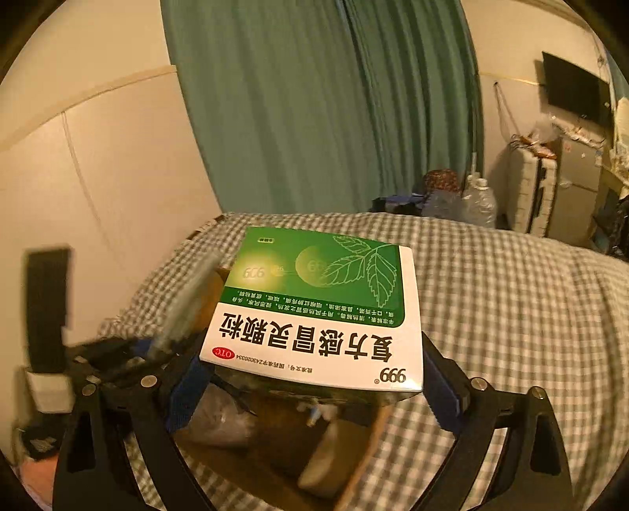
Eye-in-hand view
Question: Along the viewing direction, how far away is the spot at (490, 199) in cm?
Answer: 106.7

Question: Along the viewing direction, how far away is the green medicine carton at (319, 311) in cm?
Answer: 9.5

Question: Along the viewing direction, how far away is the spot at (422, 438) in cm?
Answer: 17.5

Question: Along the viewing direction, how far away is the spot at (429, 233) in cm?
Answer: 37.9

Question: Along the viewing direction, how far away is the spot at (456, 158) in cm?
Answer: 159.5

